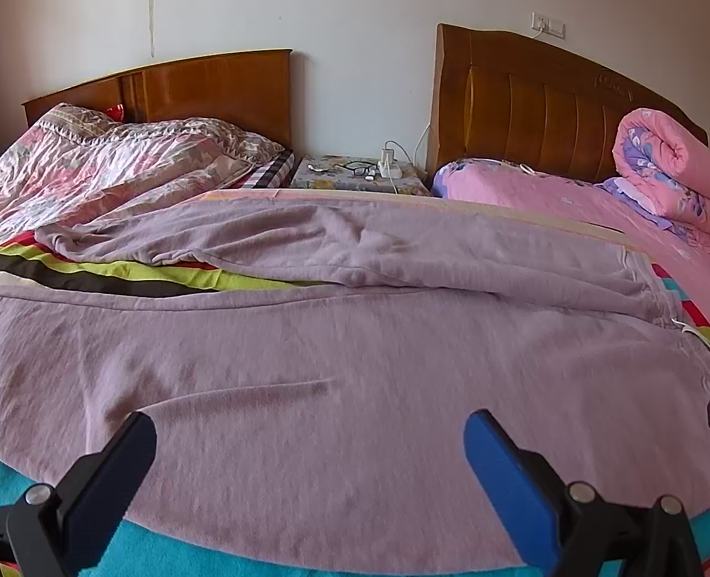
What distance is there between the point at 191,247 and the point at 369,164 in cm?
122.7

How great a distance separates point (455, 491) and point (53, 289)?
434 mm

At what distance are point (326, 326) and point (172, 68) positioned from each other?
162.0 centimetres

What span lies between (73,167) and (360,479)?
1.582m

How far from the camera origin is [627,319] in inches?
13.62

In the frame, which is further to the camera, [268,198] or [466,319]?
[268,198]

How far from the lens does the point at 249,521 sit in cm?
17.4

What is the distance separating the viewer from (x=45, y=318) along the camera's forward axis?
0.272 metres

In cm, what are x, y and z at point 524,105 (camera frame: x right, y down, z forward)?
(73.6, -77.4, 133.1)

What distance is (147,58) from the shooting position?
1.300 metres

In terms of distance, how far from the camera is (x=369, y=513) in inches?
7.30

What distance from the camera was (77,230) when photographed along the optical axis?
46.6cm

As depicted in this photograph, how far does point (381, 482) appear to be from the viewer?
202mm

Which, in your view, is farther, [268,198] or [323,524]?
[268,198]

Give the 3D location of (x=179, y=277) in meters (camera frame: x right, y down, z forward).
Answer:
(-0.186, -0.013, 0.366)

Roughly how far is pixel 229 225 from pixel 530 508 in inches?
16.90

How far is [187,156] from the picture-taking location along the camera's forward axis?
3.713 ft

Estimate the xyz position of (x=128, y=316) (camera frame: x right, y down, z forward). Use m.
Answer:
(-0.209, 0.024, 0.301)

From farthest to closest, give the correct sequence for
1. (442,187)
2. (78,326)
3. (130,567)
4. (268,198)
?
(442,187), (268,198), (78,326), (130,567)

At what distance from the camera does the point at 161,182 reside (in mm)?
1012

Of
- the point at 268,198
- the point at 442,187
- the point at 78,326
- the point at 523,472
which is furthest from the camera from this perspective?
the point at 442,187

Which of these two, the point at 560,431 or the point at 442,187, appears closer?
the point at 560,431

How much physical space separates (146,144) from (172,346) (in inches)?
49.73
